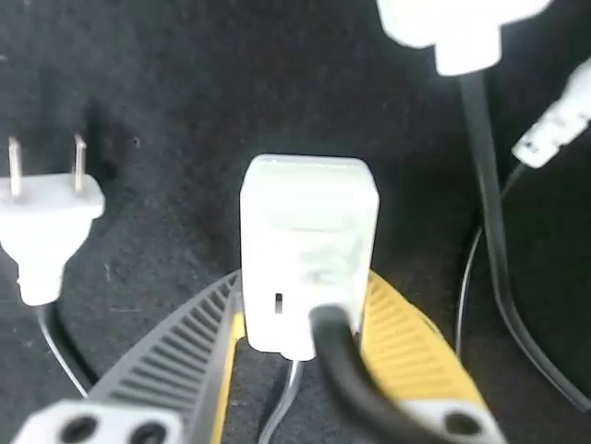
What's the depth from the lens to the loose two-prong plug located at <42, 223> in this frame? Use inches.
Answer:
Close to 3.7 inches.
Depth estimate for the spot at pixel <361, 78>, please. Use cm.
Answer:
That's 9.3 centimetres.
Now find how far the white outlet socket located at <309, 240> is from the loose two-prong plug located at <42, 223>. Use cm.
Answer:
Estimated: 5.9 centimetres.
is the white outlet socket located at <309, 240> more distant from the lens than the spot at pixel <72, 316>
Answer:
No
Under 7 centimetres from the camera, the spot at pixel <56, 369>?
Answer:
No
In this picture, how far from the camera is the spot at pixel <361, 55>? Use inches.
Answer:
Maybe 3.6 inches.
